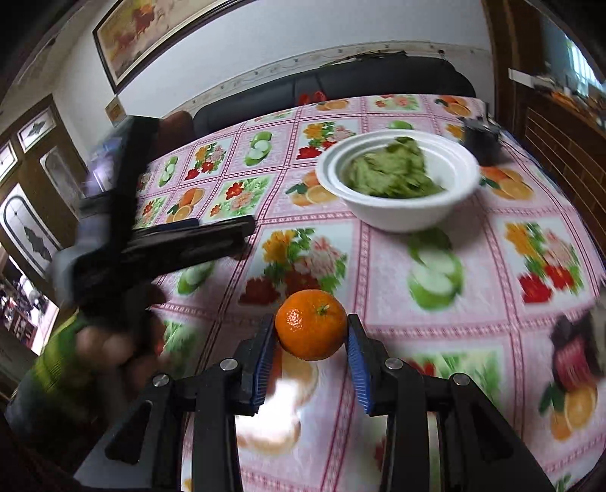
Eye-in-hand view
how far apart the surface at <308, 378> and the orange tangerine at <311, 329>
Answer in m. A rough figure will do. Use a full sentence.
From the surface at <308, 378> to the orange tangerine at <311, 329> it is 0.07 metres.
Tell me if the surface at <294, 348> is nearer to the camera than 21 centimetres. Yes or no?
Yes
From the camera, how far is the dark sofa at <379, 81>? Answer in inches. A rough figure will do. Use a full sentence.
The range from the camera to the dark sofa at <379, 81> is 37 inches.
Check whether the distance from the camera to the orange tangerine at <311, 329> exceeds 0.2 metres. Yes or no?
No
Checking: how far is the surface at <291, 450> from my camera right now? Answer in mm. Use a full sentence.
The distance between the lens and the surface at <291, 450> is 113 millimetres.
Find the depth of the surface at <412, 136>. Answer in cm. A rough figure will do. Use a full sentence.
The z-distance from the camera to the surface at <412, 136> is 21 centimetres.
